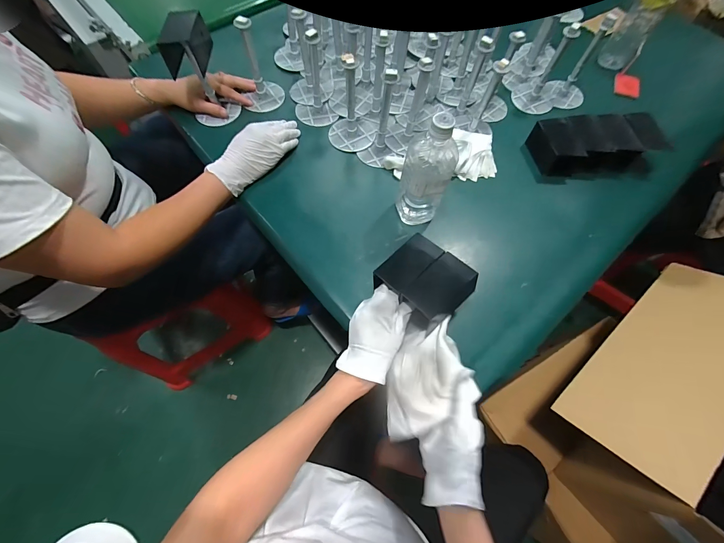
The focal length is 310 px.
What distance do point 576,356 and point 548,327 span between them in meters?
0.454

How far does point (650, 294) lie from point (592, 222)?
0.255 metres

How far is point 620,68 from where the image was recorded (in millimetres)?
775

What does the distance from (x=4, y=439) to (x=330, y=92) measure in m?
1.696

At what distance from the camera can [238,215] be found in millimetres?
639

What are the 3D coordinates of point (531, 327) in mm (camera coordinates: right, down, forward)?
(266, 88, 487)

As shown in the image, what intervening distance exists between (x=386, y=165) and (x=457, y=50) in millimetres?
379

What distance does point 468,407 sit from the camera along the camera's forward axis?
37.1 cm

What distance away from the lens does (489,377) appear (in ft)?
1.517

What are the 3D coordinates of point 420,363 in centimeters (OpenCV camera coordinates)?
(8.0, 12.5, 42.4)

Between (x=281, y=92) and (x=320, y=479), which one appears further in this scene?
(x=281, y=92)

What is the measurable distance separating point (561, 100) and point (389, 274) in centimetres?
64.6

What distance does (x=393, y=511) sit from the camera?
1.420 feet

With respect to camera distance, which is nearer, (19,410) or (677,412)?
(677,412)

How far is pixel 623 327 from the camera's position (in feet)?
2.135

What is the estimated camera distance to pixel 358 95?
0.697m

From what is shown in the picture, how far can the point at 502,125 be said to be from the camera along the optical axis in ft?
2.256

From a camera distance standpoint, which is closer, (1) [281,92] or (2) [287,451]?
(2) [287,451]

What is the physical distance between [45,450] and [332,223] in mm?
1543

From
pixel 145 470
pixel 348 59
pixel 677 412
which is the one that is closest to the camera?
pixel 348 59

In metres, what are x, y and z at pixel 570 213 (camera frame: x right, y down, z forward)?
(0.394, -0.110, 0.590)

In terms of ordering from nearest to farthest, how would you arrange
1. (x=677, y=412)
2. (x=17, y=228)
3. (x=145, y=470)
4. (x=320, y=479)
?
(x=17, y=228) < (x=320, y=479) < (x=677, y=412) < (x=145, y=470)

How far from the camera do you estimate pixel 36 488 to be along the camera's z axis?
1.180m
